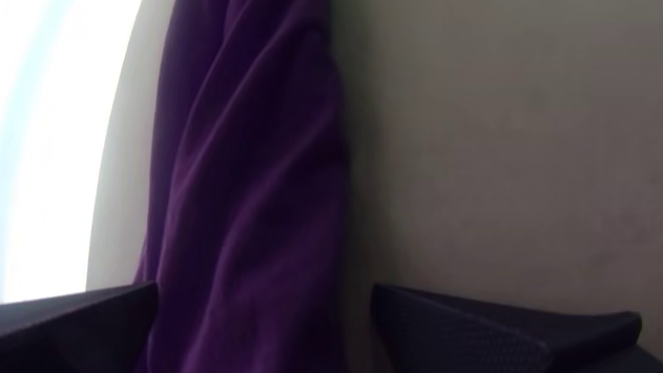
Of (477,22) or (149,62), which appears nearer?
(477,22)

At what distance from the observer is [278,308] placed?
0.10 metres

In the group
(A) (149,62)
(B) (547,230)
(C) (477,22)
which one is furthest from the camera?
(A) (149,62)

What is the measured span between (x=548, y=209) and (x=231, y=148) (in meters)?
0.10

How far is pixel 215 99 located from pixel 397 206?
0.08m

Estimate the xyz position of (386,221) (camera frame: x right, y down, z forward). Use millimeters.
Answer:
(19, 11, 121)

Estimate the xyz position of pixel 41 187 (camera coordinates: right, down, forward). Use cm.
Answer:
(-44.7, -0.3, 43.4)

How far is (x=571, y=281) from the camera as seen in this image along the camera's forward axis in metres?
0.08

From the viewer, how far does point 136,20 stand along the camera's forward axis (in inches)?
18.12

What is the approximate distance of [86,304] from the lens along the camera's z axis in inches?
2.41

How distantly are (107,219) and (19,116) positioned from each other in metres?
0.32

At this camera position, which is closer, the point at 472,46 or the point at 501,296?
the point at 501,296

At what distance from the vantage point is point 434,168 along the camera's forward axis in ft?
0.37

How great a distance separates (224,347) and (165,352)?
3.5cm

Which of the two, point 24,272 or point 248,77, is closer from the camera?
point 248,77

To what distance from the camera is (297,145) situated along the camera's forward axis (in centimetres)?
12.4

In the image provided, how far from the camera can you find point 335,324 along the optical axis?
0.11 m

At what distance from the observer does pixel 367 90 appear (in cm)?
13.8

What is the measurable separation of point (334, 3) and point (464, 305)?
14.4cm

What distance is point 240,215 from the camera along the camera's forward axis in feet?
0.39

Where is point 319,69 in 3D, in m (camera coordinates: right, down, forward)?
(-0.003, -0.044, 0.134)

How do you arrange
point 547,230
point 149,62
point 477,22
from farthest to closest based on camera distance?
point 149,62
point 477,22
point 547,230

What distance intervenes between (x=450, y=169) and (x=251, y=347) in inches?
3.22
